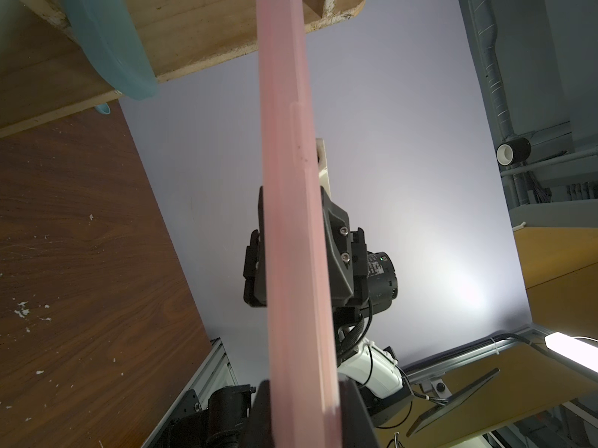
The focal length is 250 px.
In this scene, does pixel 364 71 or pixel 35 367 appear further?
pixel 364 71

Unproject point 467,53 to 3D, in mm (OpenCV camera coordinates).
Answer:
(476, -446, 705)

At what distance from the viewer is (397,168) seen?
712 millimetres

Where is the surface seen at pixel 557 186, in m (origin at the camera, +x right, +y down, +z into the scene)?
(1.985, -0.275, 1.797)

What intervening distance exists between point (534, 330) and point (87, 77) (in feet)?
3.667

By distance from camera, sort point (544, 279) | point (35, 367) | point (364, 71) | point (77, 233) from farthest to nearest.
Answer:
1. point (544, 279)
2. point (364, 71)
3. point (77, 233)
4. point (35, 367)

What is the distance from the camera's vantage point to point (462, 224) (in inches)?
28.11

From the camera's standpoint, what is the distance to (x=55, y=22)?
0.206m

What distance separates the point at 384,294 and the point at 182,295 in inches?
20.45

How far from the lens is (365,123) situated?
0.709m

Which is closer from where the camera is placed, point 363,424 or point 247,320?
point 363,424

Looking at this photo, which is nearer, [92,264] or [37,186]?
[37,186]

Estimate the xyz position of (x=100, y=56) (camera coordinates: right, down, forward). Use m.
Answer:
(-0.148, -0.118, 0.213)

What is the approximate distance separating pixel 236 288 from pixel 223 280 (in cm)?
4.0

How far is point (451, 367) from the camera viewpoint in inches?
27.22

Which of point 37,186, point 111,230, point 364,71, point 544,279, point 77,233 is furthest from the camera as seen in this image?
point 544,279

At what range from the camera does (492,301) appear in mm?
718

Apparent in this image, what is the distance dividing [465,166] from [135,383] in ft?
2.950

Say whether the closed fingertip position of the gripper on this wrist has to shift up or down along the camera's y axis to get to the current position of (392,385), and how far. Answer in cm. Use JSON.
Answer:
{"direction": "down", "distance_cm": 21.0}

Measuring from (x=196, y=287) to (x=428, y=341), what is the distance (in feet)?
2.310

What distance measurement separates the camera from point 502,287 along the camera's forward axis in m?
0.717

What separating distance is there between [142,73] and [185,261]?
543 millimetres

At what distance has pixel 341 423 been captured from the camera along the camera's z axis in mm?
71

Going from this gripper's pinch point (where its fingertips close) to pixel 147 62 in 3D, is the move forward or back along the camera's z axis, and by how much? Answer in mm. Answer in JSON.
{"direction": "forward", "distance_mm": 177}

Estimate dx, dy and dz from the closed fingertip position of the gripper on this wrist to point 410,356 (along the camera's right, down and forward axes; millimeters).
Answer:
(335, 324, 632)

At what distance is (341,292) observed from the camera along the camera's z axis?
17.5 centimetres

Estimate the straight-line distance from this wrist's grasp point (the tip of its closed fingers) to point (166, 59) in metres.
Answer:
0.325
